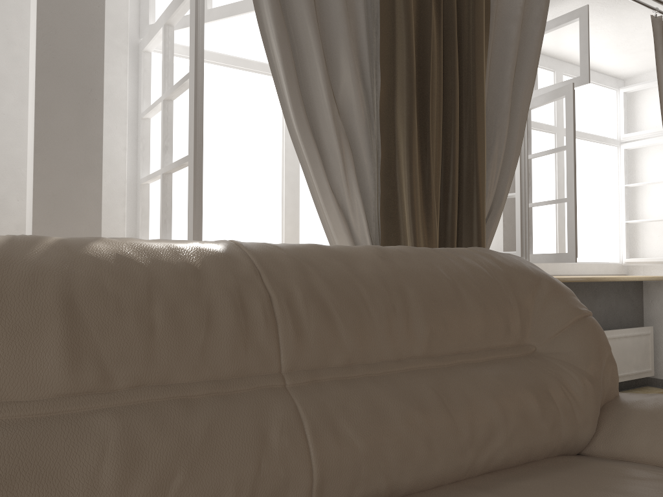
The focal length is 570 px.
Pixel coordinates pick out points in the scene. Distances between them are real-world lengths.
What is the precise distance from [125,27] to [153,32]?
14 centimetres

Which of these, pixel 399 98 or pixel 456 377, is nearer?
pixel 456 377

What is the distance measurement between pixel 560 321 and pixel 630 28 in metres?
2.92

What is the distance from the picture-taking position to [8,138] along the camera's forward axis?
204 cm

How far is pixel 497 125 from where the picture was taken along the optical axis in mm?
2360

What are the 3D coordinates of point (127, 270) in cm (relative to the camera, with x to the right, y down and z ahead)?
(-32, 3, 89)

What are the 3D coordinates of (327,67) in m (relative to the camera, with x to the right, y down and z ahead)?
(-0.01, -0.62, 1.98)

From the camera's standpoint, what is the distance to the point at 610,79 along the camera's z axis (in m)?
4.30

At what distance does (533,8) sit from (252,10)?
1.27 metres

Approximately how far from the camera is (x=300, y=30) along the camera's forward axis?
1886 millimetres

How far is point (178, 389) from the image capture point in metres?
0.82

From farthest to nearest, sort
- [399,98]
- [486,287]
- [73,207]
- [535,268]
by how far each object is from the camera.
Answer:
[399,98] → [73,207] → [535,268] → [486,287]

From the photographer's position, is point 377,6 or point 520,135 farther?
point 520,135

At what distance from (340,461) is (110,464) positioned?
33 centimetres

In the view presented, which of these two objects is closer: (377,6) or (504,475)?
(504,475)

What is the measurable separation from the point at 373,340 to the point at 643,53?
149 inches

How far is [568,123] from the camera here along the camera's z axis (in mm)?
2936

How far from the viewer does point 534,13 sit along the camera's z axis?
253cm

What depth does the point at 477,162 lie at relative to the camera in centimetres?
214

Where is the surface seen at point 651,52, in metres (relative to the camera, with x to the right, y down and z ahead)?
(2.14, -1.31, 3.84)

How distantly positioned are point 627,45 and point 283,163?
2.52m

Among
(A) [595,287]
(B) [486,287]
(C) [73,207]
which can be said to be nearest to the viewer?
(B) [486,287]

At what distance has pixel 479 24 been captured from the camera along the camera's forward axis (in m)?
2.19
